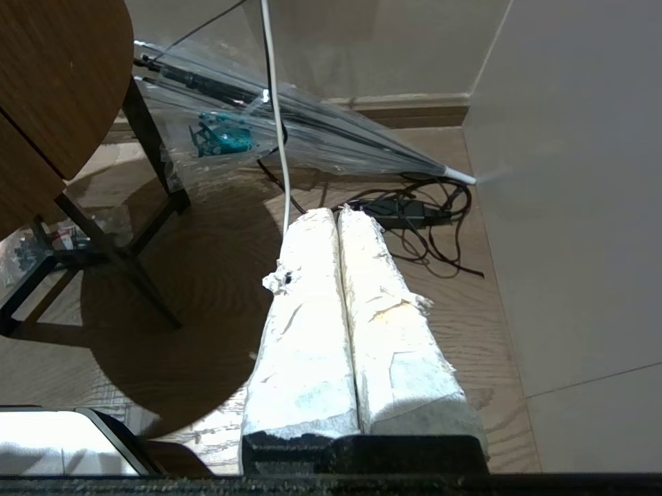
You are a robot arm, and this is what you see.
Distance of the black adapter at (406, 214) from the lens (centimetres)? 78.9
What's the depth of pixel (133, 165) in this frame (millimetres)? 827
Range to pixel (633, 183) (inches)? 17.1
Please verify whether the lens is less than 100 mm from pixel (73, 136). no
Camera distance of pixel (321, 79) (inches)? 30.4
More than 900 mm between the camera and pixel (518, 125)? no
